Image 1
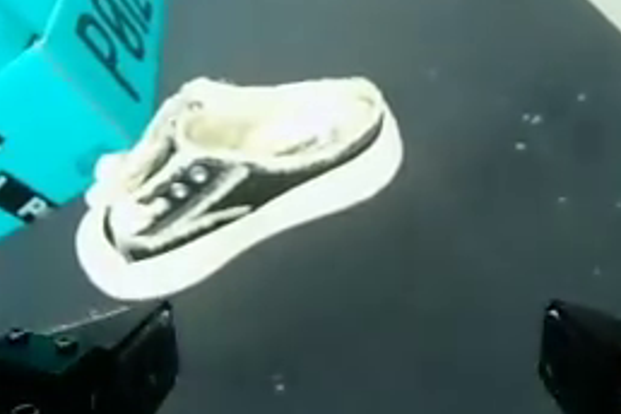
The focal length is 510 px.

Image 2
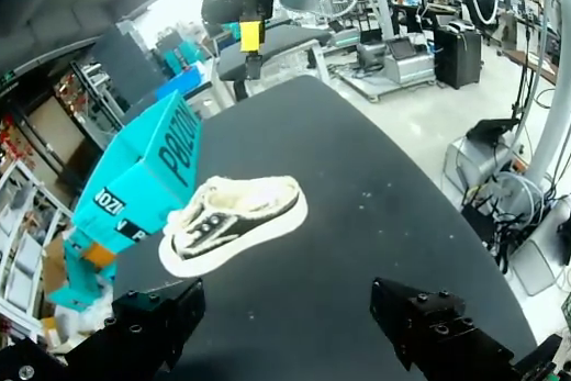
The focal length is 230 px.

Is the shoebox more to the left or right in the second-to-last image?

left

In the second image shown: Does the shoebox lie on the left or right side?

left

